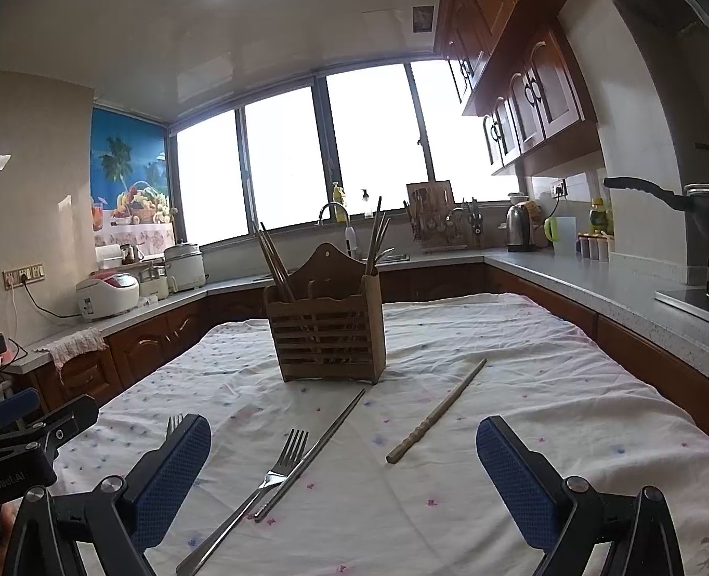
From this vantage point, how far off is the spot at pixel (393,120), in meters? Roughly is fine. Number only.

2.05

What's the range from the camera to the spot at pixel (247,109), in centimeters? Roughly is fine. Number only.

217

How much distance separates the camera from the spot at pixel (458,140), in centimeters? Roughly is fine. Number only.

199

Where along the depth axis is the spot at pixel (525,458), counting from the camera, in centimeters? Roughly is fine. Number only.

7

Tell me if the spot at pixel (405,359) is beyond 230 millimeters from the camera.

yep

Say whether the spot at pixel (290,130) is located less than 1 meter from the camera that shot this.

nope

